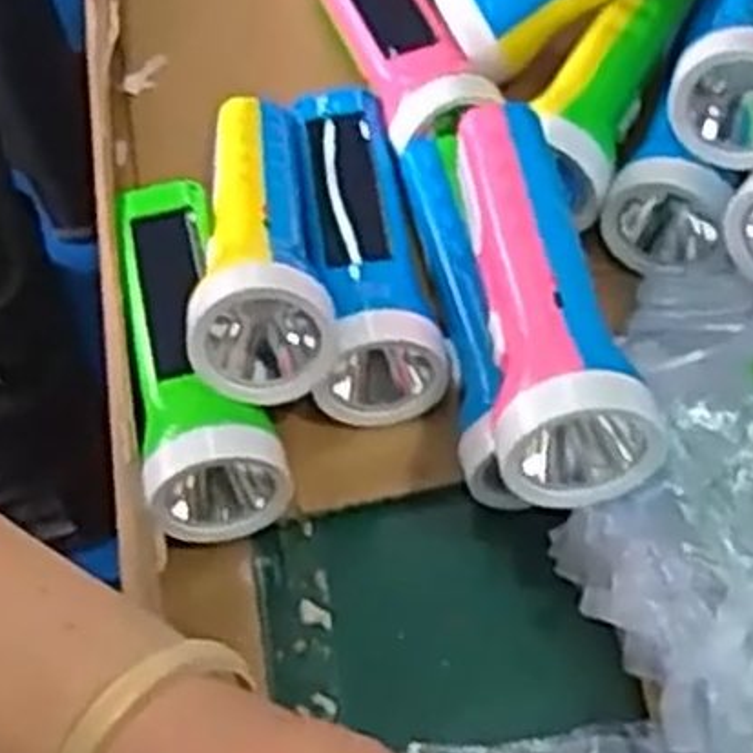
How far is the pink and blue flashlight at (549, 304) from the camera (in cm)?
48.8
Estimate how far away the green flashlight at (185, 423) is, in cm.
52.8
